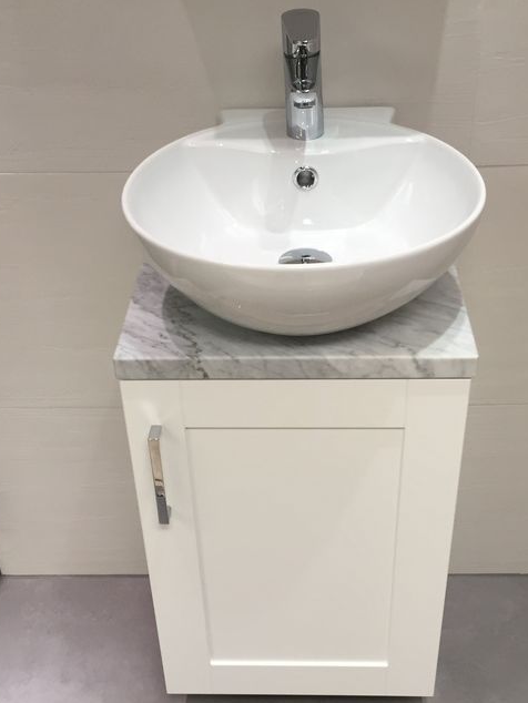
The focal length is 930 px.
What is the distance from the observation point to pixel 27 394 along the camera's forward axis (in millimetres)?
1750

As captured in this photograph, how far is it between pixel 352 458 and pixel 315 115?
0.50 m

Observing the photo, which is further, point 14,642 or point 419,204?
point 14,642

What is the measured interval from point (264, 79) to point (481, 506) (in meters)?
0.94

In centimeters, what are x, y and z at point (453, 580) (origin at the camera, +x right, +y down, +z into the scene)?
(40, 49, 196)

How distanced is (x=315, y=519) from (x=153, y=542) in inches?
9.7

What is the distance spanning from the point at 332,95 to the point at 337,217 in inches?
7.7

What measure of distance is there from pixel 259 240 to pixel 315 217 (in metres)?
0.09

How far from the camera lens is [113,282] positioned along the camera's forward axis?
5.35ft

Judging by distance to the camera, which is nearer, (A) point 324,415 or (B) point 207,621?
(A) point 324,415

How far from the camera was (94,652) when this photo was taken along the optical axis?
1842mm

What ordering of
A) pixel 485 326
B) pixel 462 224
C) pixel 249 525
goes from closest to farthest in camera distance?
pixel 462 224, pixel 249 525, pixel 485 326

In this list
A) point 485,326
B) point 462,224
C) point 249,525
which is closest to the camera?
point 462,224

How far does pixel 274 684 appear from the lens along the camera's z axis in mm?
1542

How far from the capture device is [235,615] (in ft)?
4.80

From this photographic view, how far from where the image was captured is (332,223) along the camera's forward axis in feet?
4.67

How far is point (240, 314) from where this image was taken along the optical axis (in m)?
1.17

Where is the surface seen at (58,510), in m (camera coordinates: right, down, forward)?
(-0.42, 0.33, 1.91)

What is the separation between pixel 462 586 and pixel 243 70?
114 cm

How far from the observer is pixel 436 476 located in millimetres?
1288

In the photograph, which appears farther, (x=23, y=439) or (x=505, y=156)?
(x=23, y=439)

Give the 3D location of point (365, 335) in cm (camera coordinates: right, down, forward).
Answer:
(13, -2, 124)

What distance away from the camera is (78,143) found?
151cm
